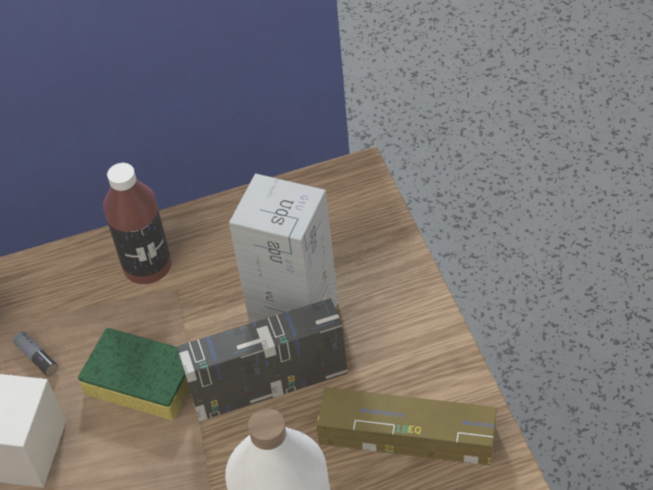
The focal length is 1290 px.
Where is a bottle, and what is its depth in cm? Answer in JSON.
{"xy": [135, 227], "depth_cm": 147.5}
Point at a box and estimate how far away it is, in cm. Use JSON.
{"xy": [407, 425], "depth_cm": 135.7}
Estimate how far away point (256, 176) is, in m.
1.38
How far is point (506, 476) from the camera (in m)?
1.36
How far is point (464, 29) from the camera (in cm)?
293.8
